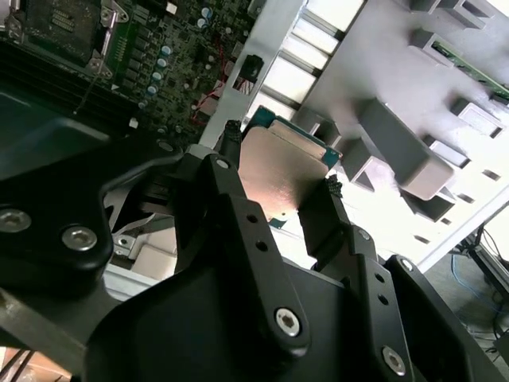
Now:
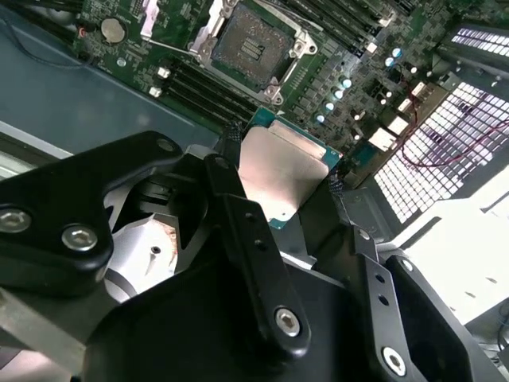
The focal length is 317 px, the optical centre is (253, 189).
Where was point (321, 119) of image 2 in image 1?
[153, 91]
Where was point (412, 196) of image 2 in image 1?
hidden
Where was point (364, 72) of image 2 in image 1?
[185, 38]
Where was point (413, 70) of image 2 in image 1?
[228, 30]
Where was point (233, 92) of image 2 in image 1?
[61, 69]
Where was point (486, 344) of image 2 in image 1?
[481, 334]
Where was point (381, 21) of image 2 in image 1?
out of view
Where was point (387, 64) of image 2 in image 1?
[200, 25]
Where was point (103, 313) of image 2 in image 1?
on the gripper
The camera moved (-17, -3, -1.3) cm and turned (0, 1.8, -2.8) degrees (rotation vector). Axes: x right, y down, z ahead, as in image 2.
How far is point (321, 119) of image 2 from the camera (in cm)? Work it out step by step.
Same point in image 1: (153, 91)
Lens distortion: small
With the camera's turn undone = (153, 91) rotated by (0, -1.8, 2.8) degrees = (147, 85)
Shift in x = 147 − 321 = -174 px
Pixels from centre = 147 − 253 = -106 px
Depth = (focal length × move right − pixels from centre × move ahead) / shift = (317 × (-17) − (-106) × (-1.3)) / (-174) = (-5389 − 137.8) / (-174) = -5526.8 / (-174) = 31.8 cm
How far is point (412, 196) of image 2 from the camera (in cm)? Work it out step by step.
Same point in image 1: hidden, so can't triangulate
Estimated depth ≈ 25.4 cm
